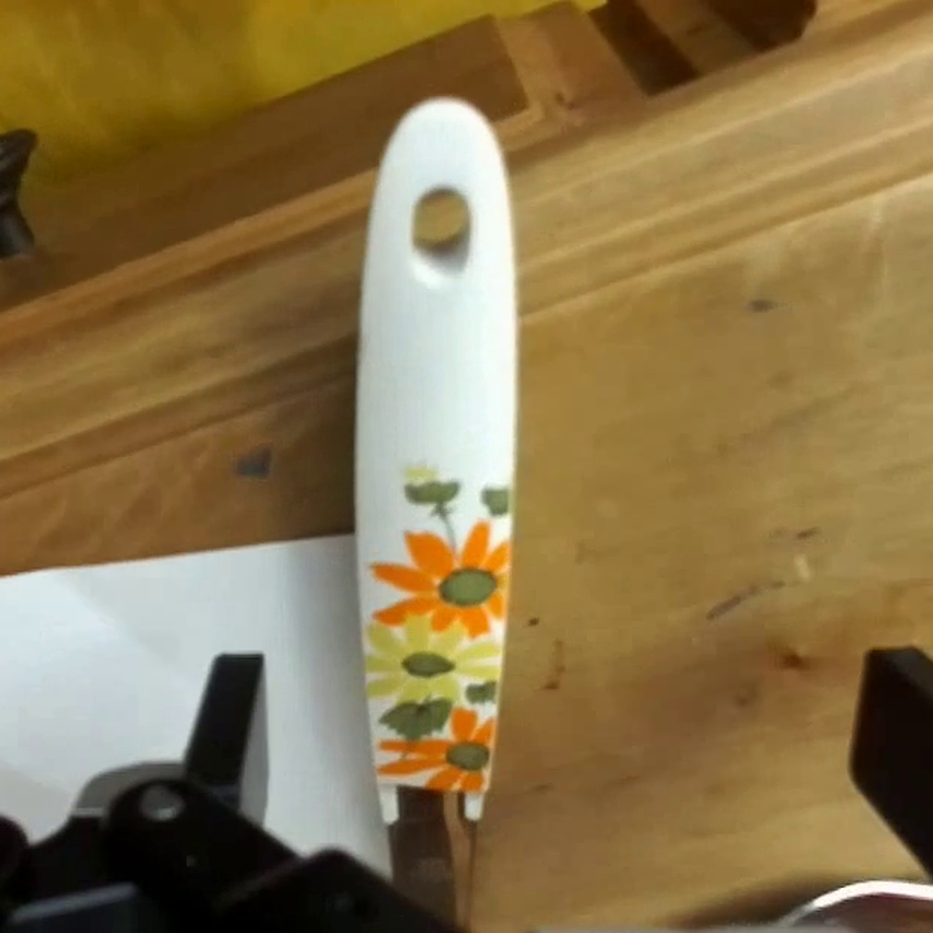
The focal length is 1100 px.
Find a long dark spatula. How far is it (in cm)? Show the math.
Pixel: (440, 390)
Endpoints: (355, 510), (513, 512)
Span in pixels = sqrt((513 - 355)^2 + (512 - 510)^2) = 158 px
Real span ≈ 2.1 cm
Distance from the camera = focal length * real span / span in pixels = 1100 * 2.1 / 158 = 14.6 cm
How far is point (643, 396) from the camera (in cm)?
15.7
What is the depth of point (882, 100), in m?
0.136
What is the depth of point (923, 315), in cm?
14.9
